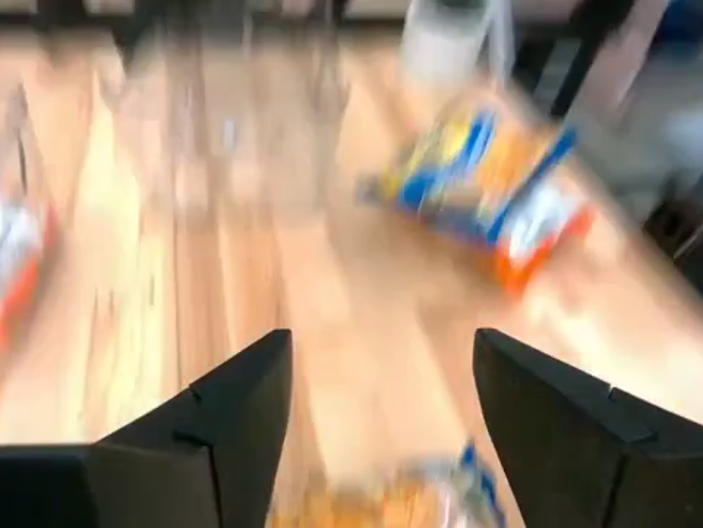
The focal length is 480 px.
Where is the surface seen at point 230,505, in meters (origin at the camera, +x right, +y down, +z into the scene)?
(-0.017, 0.034, 0.065)

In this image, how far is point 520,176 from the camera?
0.349 meters

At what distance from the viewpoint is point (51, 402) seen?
0.268 metres

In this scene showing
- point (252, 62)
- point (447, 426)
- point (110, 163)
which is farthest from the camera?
point (252, 62)

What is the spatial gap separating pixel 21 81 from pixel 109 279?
291 millimetres

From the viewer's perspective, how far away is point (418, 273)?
1.236ft

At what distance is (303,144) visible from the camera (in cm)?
46.5

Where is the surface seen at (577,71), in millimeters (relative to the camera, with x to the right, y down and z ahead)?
(369, -315, 782)

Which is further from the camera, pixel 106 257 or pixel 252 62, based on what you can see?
pixel 252 62

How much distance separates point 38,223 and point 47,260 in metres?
0.034

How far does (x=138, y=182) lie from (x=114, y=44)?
25.9 centimetres

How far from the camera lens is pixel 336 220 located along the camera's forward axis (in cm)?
40.3

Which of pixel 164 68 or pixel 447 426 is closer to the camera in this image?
pixel 447 426

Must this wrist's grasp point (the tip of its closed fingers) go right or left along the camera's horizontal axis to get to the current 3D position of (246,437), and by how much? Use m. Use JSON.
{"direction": "left", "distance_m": 0.023}

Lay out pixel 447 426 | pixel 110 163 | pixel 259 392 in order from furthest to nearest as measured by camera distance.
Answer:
pixel 110 163 > pixel 447 426 > pixel 259 392

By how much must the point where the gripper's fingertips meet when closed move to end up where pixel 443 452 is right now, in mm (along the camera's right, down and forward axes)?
(48, 94, 176)

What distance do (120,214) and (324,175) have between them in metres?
0.178

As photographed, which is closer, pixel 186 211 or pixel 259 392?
pixel 259 392

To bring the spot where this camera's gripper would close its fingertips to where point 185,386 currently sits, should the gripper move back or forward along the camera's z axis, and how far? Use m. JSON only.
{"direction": "forward", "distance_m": 0.179}

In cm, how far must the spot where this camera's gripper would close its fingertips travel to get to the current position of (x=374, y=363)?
21.4

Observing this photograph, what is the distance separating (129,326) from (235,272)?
0.266 ft

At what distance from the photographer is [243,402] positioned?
69 millimetres

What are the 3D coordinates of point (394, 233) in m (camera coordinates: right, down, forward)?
(0.036, -0.025, 0.403)

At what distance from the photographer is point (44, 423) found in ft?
0.850

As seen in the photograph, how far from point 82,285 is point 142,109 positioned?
0.225m

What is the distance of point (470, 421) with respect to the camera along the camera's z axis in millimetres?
302

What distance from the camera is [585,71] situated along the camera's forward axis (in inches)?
30.93
